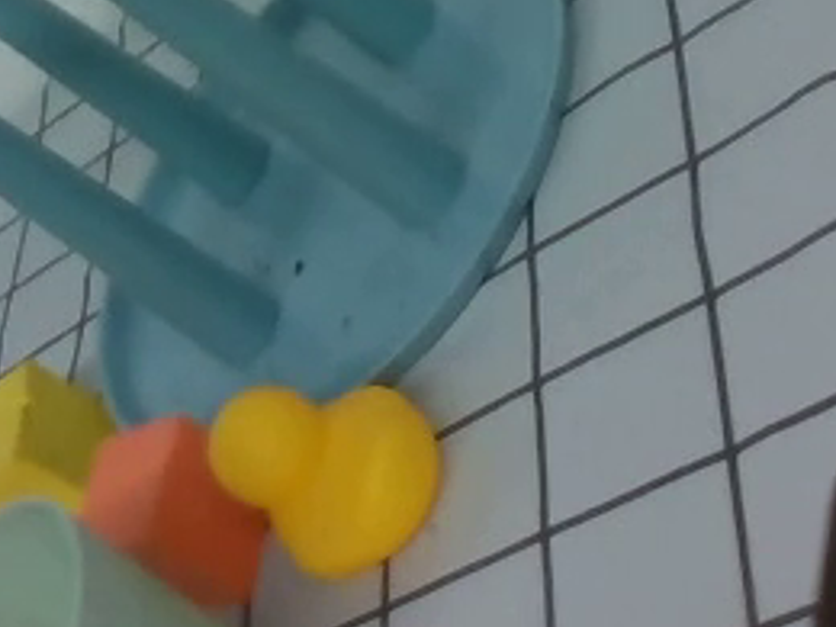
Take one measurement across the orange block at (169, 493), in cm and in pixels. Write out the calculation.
Physical span ~ 5.1 cm
Opposite edges: (99, 445), (258, 555)
Apparent span = sqrt((258 - 99)**2 + (555 - 445)**2) = 193 px
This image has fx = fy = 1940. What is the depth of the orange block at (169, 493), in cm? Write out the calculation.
Depth = focal length * physical span / apparent span = 1940 * 5.1 / 193 = 51.3 cm
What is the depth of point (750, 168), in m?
0.44
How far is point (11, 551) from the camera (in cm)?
45.8
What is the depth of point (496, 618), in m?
0.43
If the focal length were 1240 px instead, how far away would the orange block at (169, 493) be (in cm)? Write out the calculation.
Depth = focal length * physical span / apparent span = 1240 * 5.1 / 193 = 32.8 cm
